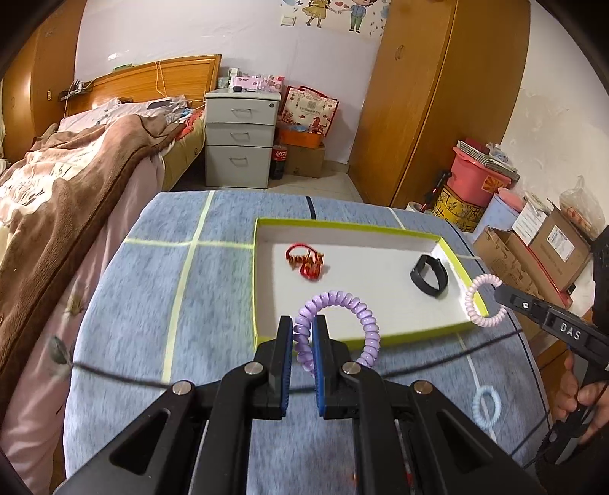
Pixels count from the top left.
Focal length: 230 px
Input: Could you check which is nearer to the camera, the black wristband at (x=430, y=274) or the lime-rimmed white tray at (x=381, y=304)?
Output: the lime-rimmed white tray
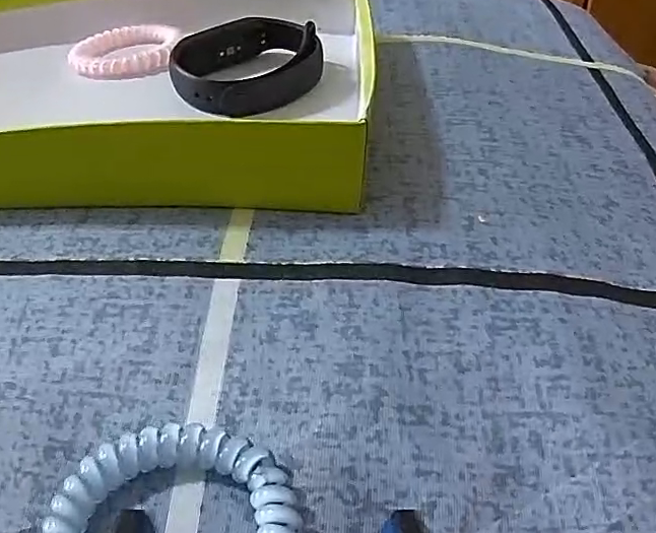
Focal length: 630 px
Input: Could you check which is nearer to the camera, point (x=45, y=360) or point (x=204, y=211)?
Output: point (x=45, y=360)
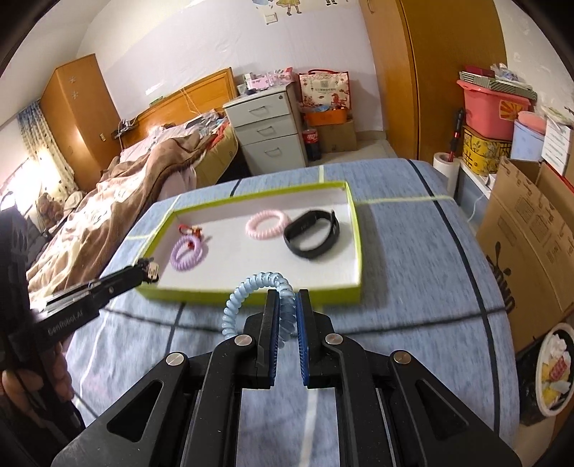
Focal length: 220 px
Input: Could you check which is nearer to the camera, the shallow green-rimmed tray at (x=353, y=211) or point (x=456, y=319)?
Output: point (x=456, y=319)
